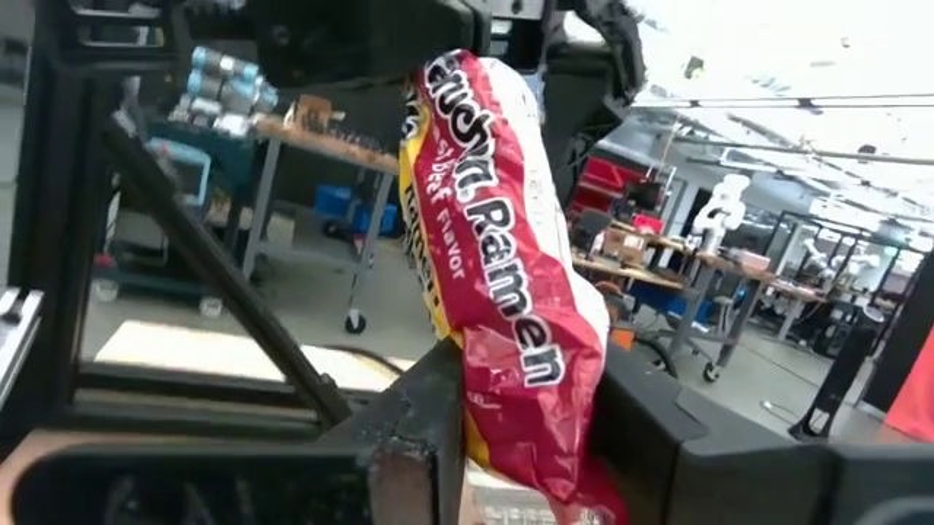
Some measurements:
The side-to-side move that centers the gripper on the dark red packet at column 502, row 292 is 4 mm left.
